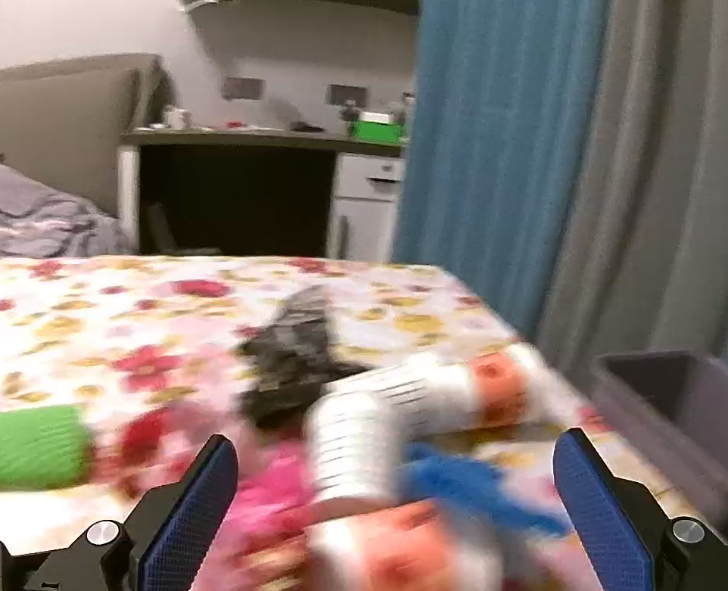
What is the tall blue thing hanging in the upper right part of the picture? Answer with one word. Curtain
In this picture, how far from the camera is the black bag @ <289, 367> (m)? 0.37
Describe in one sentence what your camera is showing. Between my two gripper fingers, a flower-patterned surface holds a cluster of white and orange cylindrical items, crumpled black, pink and blue pieces and a green object, with a desk and curtains in the background.
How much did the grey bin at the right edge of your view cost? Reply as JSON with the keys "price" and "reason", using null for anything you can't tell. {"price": null, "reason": "The price can't be told from the photo."}
